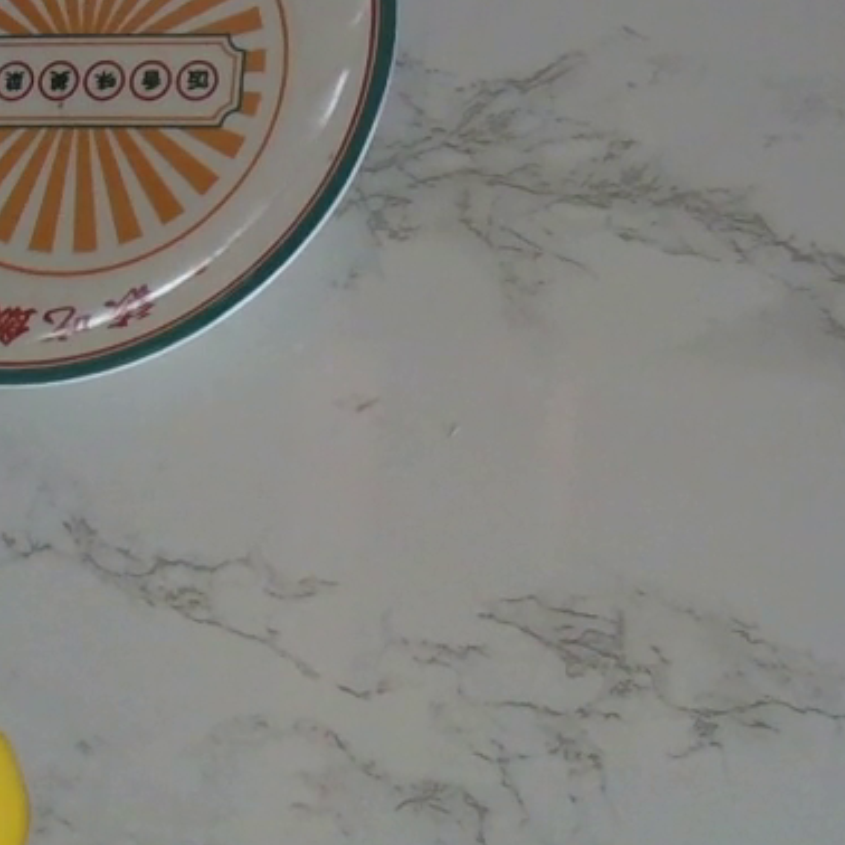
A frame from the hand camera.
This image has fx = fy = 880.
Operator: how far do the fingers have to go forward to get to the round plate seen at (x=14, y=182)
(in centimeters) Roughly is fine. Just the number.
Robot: 20
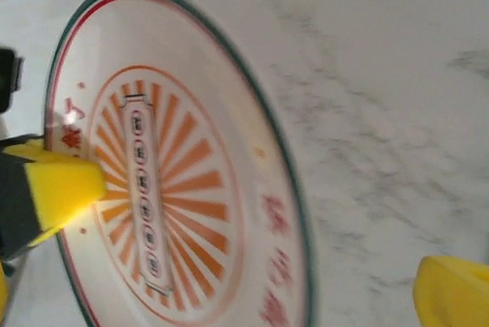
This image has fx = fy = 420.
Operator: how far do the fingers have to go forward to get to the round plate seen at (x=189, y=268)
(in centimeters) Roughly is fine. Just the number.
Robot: 6
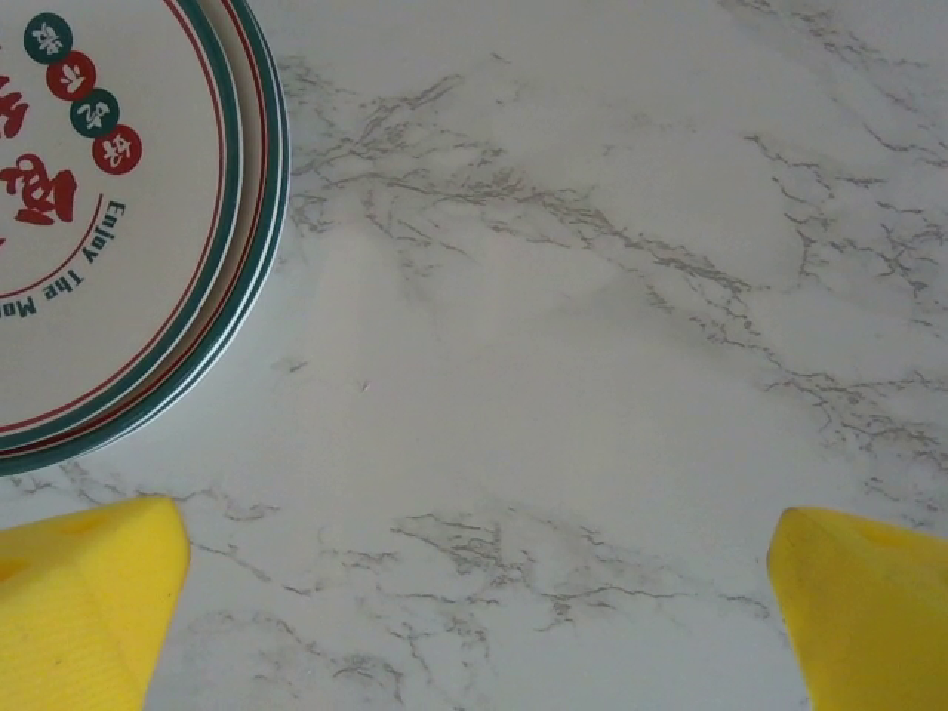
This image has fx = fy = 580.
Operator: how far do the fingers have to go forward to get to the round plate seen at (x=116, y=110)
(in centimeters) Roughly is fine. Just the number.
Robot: 14
